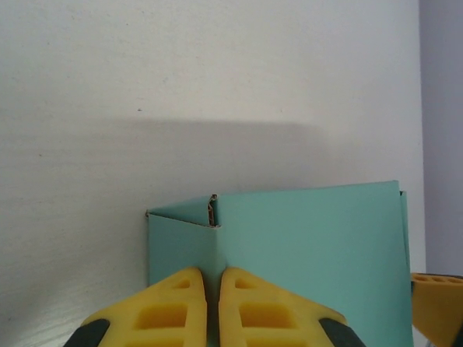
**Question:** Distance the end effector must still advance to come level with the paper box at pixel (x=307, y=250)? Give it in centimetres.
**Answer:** About 1.8 centimeters, forward only.

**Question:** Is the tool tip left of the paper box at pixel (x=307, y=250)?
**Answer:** Yes

